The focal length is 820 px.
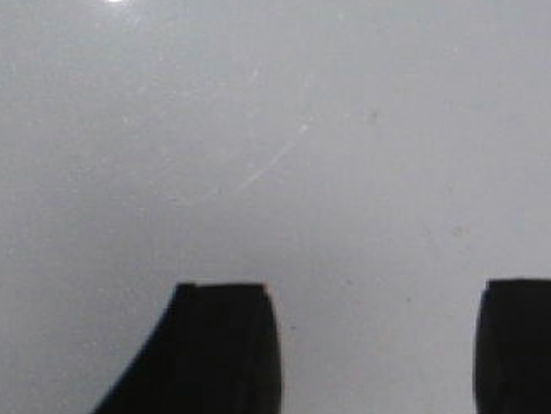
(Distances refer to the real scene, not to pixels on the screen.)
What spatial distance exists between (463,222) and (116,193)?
14.5cm

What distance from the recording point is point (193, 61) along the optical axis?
0.37 meters

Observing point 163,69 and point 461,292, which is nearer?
point 461,292

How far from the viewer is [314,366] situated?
0.33m

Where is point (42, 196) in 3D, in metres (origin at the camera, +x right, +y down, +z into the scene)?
(-0.094, -0.005, 0.348)

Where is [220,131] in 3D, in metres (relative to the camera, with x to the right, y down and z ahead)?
(-0.024, -0.032, 0.357)

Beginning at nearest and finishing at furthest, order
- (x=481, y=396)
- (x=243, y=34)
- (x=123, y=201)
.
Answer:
(x=481, y=396), (x=123, y=201), (x=243, y=34)

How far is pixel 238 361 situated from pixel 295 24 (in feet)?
0.96

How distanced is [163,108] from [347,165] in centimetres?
8.3

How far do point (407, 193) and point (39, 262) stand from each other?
0.494 feet

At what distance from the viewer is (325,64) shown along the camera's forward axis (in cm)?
36.7

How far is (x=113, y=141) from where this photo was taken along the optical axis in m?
0.35

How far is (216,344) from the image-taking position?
0.10 metres

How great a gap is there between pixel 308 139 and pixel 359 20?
0.06 m

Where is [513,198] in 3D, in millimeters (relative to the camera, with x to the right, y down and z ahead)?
(102, -3, 348)

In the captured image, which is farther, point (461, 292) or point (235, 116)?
point (235, 116)

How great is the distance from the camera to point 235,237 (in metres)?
0.34

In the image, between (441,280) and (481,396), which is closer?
(481,396)

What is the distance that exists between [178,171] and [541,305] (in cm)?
25.9

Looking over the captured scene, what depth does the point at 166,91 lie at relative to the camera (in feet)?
1.19

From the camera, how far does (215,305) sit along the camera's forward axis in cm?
10.9

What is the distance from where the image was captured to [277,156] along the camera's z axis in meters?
0.35

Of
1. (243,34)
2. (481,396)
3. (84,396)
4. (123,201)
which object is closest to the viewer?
(481,396)
